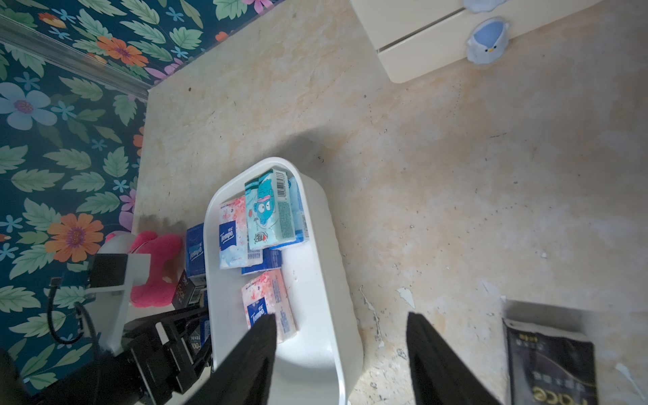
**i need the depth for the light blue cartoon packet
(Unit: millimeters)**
approximately 235 millimeters

